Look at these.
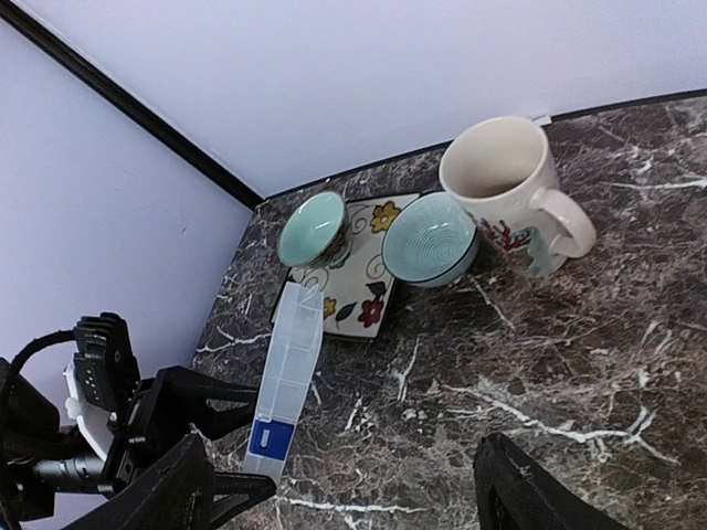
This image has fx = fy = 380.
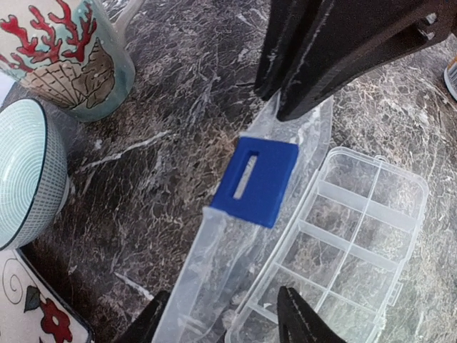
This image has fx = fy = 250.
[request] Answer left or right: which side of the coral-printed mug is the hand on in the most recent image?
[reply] Right.
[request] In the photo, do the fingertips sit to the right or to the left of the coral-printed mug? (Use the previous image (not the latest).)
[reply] Left.
